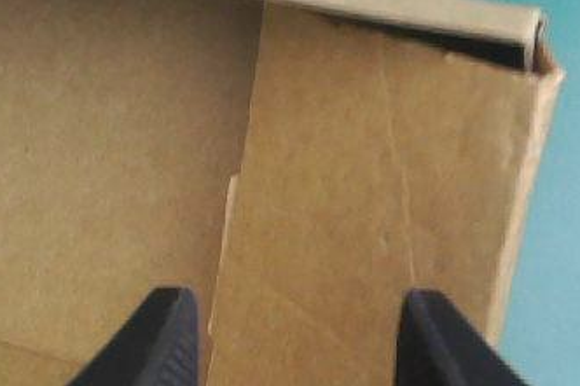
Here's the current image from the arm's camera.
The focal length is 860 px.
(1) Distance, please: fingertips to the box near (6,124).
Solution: It's 255 mm.
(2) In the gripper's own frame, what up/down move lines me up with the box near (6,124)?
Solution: Move 51 mm down.
